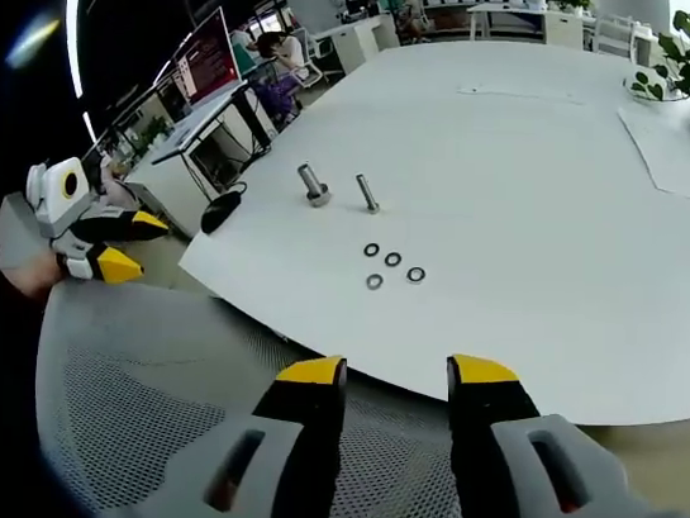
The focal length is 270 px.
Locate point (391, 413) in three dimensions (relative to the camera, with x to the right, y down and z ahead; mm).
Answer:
(37, 139, 205)

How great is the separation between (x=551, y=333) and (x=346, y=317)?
20.8cm

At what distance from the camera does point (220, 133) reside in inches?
70.47

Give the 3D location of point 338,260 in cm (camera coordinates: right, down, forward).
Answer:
(-0.8, 0.2, 32.6)

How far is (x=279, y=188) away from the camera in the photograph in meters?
0.483

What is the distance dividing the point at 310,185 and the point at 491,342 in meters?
0.311

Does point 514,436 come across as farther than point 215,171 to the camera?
No

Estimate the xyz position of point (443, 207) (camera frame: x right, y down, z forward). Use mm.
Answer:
(122, -64, 307)

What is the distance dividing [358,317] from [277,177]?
14.06 inches

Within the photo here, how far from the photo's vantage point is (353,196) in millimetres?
381

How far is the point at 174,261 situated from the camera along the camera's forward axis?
1.789 m

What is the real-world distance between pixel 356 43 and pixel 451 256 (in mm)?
4075

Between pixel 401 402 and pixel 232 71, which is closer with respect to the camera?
pixel 401 402

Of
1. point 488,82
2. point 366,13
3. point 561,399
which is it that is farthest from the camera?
point 366,13

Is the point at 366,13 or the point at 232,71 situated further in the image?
the point at 366,13

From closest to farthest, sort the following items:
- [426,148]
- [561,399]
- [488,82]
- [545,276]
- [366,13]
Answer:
[561,399] < [545,276] < [426,148] < [488,82] < [366,13]

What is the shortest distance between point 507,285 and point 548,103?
0.433 meters

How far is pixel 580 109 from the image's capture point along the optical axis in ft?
0.984

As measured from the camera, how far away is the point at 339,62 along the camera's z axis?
324.5 centimetres

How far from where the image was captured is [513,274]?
0.743 ft

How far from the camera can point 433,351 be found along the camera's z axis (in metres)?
0.223

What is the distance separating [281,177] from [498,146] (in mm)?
398

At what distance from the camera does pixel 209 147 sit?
1.831 meters
